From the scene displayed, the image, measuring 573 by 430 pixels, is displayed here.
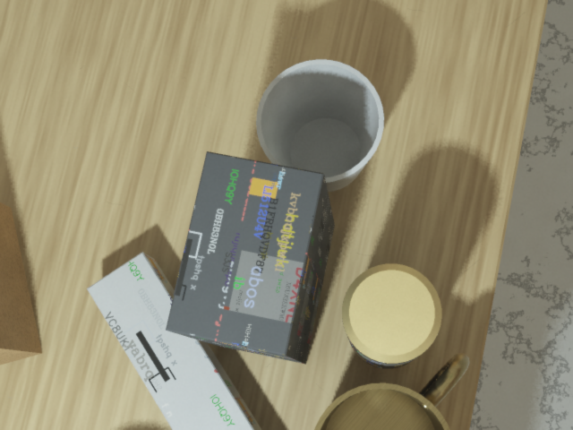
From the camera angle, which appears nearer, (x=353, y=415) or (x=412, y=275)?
(x=412, y=275)

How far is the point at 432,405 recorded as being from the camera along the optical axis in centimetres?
52.6

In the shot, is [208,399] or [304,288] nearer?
[304,288]

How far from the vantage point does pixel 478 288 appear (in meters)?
0.64

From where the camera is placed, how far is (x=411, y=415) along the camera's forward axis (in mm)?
624

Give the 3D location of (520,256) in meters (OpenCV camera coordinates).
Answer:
(0.306, 0.054, 1.256)

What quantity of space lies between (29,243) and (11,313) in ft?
0.23

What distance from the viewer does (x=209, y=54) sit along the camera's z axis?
68.4cm

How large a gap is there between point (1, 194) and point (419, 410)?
32.5 centimetres

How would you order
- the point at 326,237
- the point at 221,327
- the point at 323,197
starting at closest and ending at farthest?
the point at 221,327, the point at 323,197, the point at 326,237

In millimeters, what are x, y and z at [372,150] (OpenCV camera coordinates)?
(51, -39, 577)

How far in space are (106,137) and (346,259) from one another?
7.49 inches

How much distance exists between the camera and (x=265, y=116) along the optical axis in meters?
0.60

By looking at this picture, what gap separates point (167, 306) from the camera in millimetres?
616

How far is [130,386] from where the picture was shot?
0.65 meters

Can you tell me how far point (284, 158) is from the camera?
2.084 ft

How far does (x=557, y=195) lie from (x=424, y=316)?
0.82 metres
